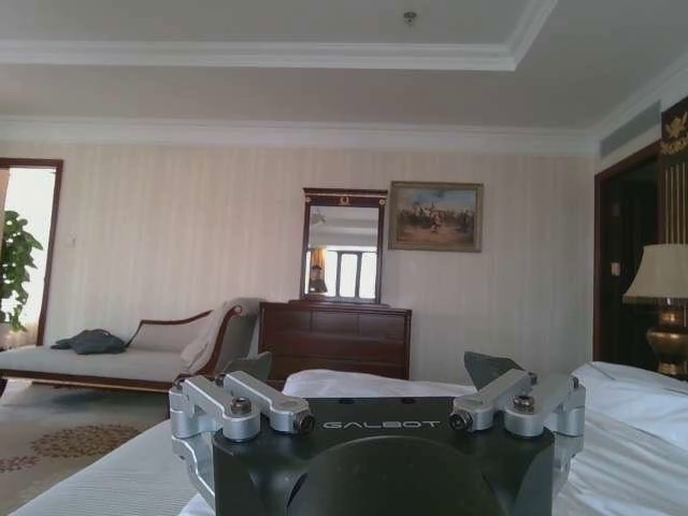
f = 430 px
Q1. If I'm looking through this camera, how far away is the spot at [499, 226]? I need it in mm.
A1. Looks like 3640 millimeters.

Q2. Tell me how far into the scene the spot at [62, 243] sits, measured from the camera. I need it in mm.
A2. It's 3828 millimeters away.

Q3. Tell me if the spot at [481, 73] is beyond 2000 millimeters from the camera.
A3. yes

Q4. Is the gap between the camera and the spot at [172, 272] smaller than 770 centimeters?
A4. yes

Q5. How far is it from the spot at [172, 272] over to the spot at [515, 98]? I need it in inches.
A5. Close to 124.4 inches.

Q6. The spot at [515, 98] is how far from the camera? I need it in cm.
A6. Its depth is about 314.3 centimeters.

